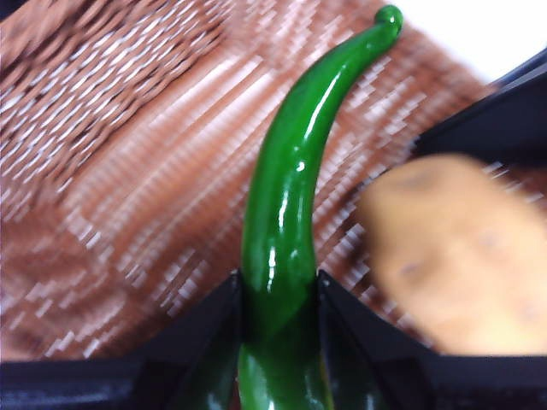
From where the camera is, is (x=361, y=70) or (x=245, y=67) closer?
(x=361, y=70)

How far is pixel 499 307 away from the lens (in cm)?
14.2

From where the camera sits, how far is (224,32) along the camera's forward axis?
0.23m

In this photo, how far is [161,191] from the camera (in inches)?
8.09

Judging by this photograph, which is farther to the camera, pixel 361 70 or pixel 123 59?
pixel 123 59

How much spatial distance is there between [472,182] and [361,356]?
10.3 cm

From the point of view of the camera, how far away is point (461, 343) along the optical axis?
0.14 metres

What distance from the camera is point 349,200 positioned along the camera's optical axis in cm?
21.9

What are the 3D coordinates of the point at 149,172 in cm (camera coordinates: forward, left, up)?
(20.8, 7.0, 1.7)

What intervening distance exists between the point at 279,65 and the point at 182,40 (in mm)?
56

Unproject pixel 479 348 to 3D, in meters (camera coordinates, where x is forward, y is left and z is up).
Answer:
(0.139, -0.071, -0.051)

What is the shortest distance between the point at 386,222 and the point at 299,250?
57mm

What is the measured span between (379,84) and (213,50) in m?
0.10

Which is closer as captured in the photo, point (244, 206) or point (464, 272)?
point (464, 272)

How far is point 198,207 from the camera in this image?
204mm

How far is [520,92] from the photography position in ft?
0.53

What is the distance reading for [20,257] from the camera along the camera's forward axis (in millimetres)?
176
